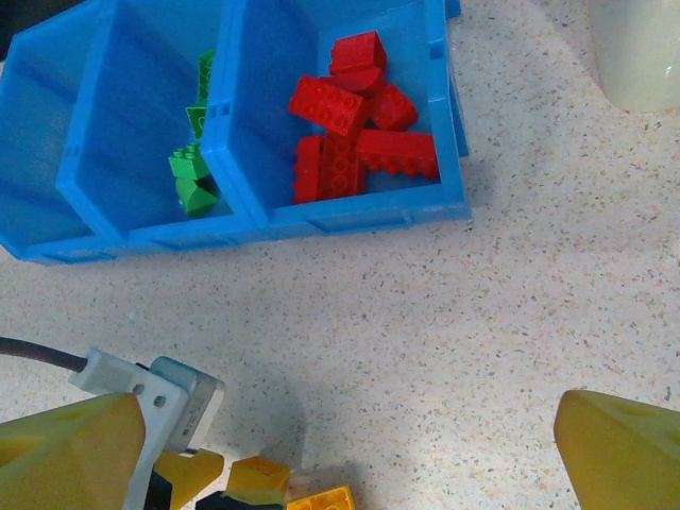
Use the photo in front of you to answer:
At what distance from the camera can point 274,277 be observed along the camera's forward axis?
36.3cm

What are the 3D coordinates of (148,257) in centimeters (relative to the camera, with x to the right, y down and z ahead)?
(-20.2, -0.2, 43.4)

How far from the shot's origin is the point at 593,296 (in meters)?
0.261

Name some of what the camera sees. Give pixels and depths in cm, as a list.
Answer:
- red legos [356, 128]: 32.2 cm

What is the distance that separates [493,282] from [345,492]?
17.2 cm

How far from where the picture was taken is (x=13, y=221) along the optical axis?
1.394 feet

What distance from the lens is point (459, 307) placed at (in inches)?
11.54

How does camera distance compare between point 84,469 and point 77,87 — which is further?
point 77,87

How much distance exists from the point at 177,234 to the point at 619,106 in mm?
343

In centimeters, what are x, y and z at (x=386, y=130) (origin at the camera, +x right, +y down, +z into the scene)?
(3.6, -10.3, 33.2)

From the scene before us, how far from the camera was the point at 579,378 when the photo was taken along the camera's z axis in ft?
0.829

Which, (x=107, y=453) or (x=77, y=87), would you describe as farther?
(x=77, y=87)

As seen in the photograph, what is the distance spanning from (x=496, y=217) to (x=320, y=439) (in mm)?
208

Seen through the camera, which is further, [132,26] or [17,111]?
[17,111]

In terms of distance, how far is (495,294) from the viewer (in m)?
0.285

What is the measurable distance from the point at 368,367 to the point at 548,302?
132 millimetres

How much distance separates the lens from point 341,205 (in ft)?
0.938

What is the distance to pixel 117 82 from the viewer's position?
0.372 metres
